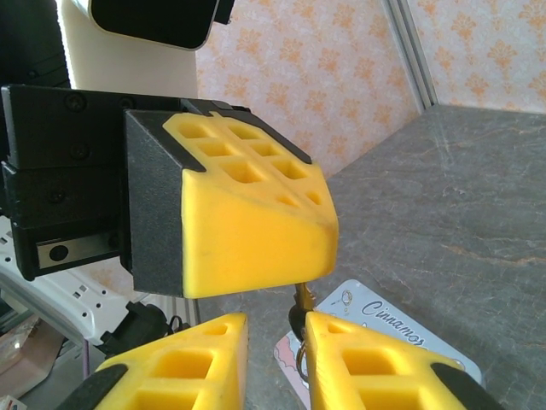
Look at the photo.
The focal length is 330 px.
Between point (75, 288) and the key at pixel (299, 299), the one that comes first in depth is the key at pixel (299, 299).
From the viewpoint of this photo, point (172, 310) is 675 mm away.
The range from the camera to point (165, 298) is 732 mm.
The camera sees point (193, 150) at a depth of 89 mm.
